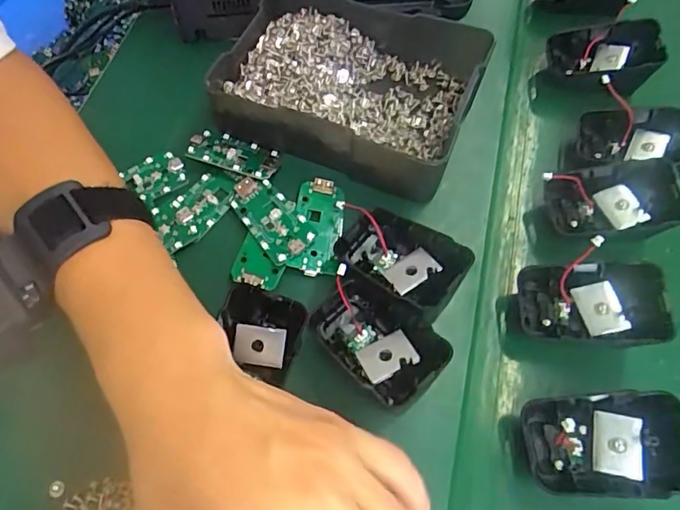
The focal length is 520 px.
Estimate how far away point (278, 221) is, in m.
0.318
